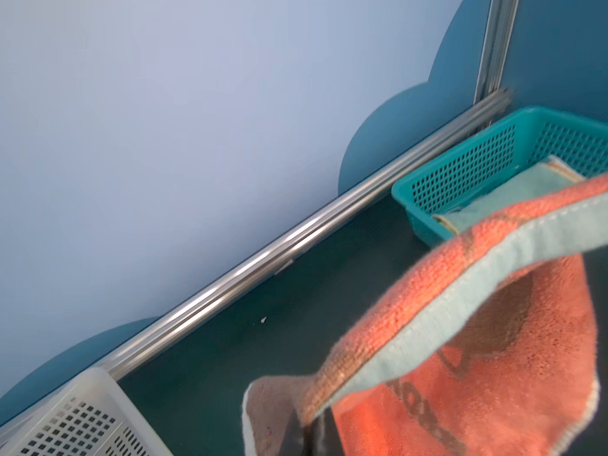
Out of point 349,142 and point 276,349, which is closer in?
Point 276,349

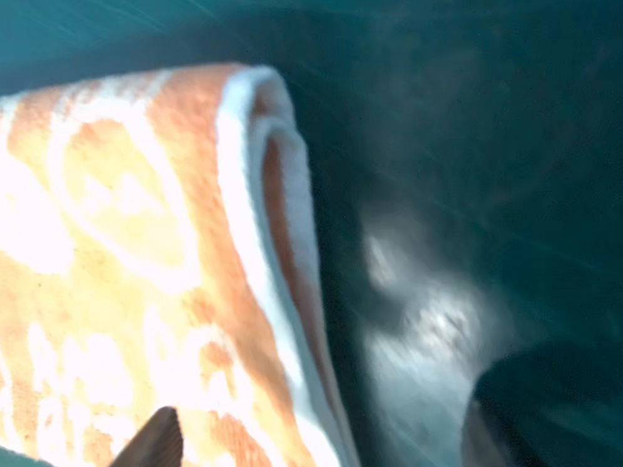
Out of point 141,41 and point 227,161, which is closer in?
Point 227,161

